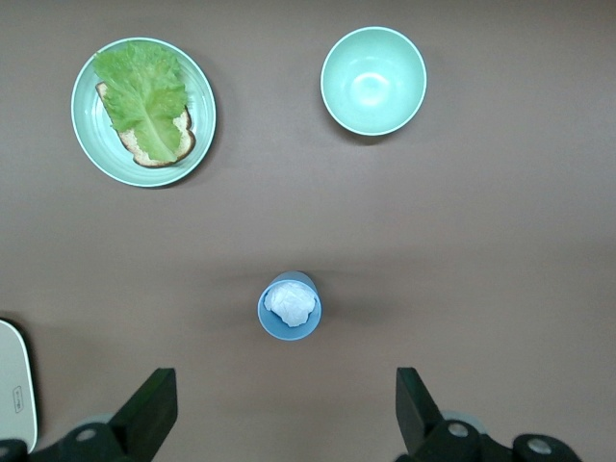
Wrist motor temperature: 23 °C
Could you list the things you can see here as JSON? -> ["pale green plate", "slice of bread", "lettuce leaf", "pale green bowl", "blue cup", "crumpled white item", "white rounded object at the left edge", "dark gripper fingers"]
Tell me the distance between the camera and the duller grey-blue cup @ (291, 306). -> 49.7 centimetres.
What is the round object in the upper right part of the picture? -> It is an empty pale green bowl.
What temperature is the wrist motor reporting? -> The wrist motor is reporting 23 °C.
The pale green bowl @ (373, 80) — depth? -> 51.3 centimetres.
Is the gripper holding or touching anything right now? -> No, the gripper's dark fingers are apart with nothing between them.
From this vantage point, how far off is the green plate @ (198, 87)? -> 51.8 centimetres.
